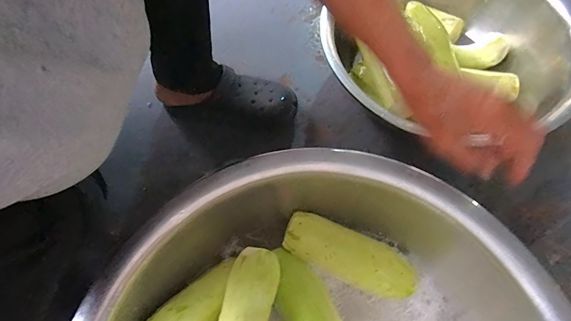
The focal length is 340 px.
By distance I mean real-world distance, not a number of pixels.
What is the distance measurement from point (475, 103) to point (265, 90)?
35.2 cm

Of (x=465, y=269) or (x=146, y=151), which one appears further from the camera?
(x=146, y=151)

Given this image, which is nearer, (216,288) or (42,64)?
(42,64)

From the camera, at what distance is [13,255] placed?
35.0 cm

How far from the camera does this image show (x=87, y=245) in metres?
0.41

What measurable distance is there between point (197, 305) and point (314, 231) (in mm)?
174

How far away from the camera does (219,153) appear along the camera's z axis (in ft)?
2.02

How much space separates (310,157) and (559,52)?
20.22 inches

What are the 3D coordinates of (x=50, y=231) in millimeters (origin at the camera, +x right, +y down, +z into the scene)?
(-268, 81, 386)

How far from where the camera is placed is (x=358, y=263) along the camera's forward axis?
0.45 meters

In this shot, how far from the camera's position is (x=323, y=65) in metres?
0.67

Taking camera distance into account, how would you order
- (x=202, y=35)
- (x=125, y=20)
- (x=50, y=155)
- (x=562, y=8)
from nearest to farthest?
1. (x=50, y=155)
2. (x=125, y=20)
3. (x=202, y=35)
4. (x=562, y=8)

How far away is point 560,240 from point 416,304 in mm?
268

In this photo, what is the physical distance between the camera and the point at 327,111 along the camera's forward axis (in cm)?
62.6

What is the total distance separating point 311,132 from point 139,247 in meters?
0.35

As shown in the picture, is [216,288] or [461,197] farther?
[216,288]

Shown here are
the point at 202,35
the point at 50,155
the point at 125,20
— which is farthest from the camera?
the point at 202,35

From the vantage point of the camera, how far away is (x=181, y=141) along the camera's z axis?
615 millimetres

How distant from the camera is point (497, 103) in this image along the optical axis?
1.011ft

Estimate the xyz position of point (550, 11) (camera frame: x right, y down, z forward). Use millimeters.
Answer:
(456, -256, 582)

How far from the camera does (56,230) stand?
0.39 metres

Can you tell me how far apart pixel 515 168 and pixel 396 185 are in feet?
0.42

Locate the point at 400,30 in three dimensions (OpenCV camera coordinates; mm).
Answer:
(107, -122, 318)
